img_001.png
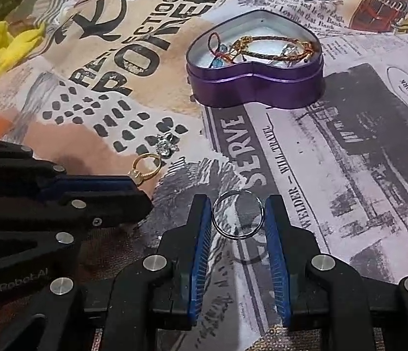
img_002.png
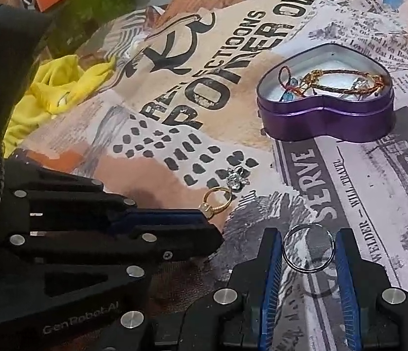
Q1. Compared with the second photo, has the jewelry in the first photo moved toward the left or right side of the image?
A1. left

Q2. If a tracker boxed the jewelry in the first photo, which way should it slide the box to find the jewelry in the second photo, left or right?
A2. right

